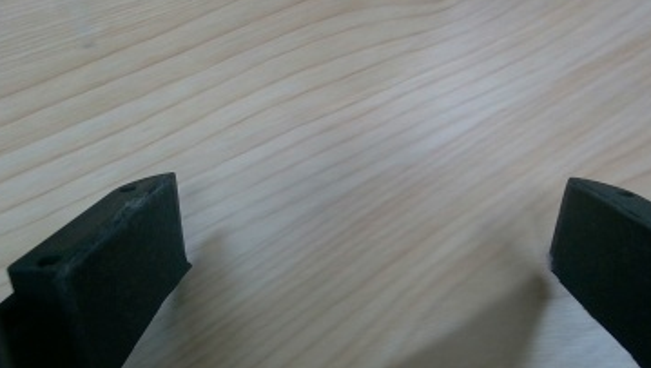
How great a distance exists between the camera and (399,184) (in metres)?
0.11

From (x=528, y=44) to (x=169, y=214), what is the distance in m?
0.13

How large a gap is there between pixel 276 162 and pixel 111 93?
0.06m

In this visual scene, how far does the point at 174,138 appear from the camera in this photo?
0.391 feet

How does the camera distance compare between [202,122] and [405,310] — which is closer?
[405,310]

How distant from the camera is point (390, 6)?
0.14 metres

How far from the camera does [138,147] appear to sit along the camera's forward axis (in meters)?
0.12

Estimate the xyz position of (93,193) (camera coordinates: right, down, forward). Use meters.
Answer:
(-0.066, 0.003, 0.112)

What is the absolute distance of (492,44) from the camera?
0.13 meters

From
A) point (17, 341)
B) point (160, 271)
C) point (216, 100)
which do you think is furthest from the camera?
point (216, 100)

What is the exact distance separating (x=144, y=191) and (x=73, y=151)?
0.06m

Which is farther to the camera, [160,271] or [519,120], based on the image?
[519,120]

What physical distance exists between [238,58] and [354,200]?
0.06 metres

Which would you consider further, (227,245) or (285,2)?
(285,2)

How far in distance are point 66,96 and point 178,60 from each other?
0.04 m

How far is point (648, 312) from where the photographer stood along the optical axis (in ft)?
0.22

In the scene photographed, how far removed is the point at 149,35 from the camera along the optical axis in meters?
0.14

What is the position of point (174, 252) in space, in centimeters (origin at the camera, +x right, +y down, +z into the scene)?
(-3.2, 1.5, 8.5)

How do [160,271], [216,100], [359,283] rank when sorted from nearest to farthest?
[160,271] < [359,283] < [216,100]

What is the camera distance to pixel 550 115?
0.12m

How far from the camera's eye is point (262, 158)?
0.383 ft

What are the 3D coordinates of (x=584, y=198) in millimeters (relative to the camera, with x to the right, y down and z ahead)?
(52, 3, 78)
